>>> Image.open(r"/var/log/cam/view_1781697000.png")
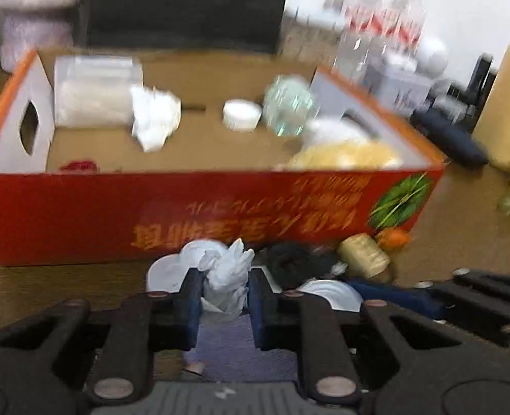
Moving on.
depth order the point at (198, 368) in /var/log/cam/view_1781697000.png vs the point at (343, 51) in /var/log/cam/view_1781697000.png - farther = point at (343, 51) in /var/log/cam/view_1781697000.png
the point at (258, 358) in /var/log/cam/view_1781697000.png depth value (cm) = 18
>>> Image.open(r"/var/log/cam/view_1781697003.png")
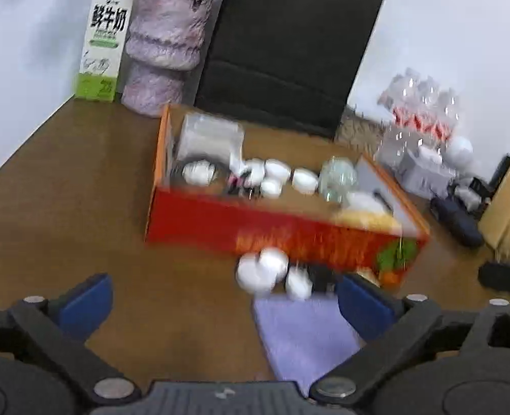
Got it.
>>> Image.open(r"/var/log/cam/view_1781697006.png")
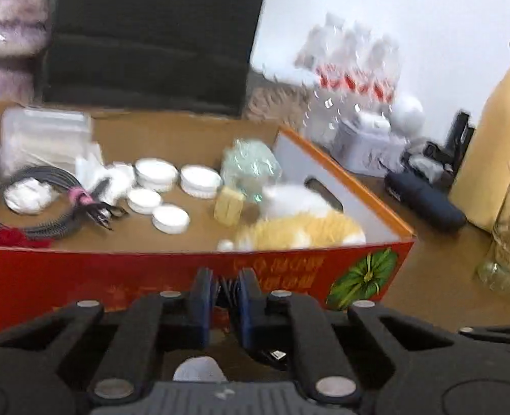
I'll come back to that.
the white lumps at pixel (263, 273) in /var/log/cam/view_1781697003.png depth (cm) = 36
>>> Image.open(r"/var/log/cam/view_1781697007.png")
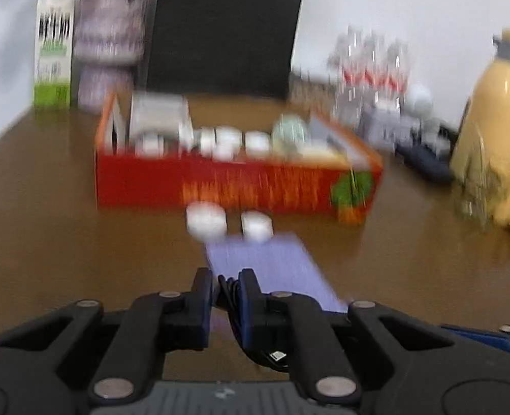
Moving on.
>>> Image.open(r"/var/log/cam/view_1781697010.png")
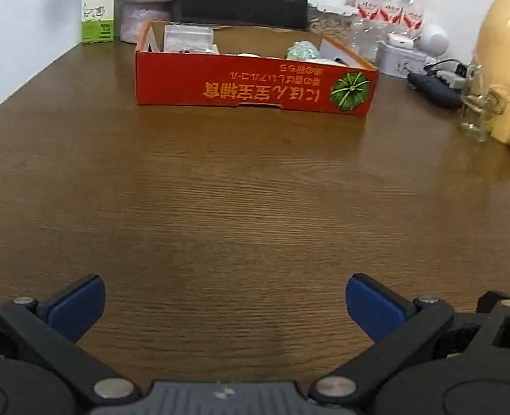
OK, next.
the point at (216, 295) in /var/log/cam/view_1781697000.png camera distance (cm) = 13
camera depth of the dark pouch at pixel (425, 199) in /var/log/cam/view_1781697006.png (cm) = 47
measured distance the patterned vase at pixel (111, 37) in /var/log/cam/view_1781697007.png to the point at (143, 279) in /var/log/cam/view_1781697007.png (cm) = 45
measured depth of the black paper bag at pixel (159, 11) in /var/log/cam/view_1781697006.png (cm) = 39
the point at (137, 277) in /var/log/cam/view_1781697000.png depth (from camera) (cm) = 21
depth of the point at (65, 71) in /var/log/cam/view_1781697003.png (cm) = 66
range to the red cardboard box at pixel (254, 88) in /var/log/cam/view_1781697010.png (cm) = 45
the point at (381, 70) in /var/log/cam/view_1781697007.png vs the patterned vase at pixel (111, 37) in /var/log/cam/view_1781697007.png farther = point at (381, 70) in /var/log/cam/view_1781697007.png
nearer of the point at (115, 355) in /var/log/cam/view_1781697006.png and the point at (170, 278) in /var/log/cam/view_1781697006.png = point at (115, 355) in /var/log/cam/view_1781697006.png
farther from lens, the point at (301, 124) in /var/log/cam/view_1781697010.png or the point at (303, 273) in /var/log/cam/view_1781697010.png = point at (301, 124) in /var/log/cam/view_1781697010.png
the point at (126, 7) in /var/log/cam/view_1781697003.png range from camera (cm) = 53
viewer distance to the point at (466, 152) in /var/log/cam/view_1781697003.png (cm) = 75
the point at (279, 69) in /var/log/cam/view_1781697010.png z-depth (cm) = 44
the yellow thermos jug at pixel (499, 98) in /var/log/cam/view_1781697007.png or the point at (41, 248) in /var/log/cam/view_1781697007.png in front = point at (41, 248) in /var/log/cam/view_1781697007.png
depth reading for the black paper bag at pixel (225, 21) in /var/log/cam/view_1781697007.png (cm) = 58
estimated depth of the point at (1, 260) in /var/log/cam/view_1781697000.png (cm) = 18
